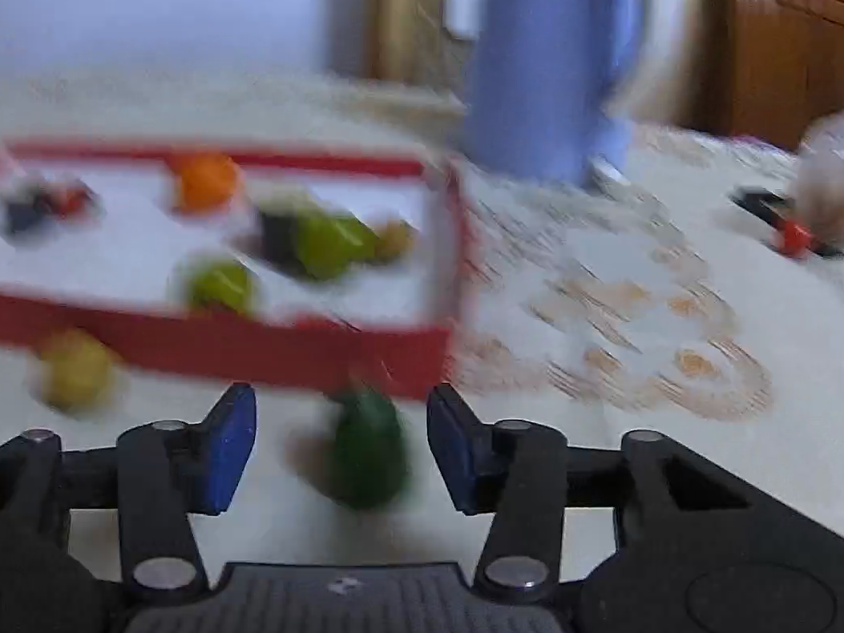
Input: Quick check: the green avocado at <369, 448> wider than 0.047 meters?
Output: nope
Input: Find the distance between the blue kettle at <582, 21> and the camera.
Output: 39.5 centimeters
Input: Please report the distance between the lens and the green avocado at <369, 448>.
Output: 16.3 centimeters
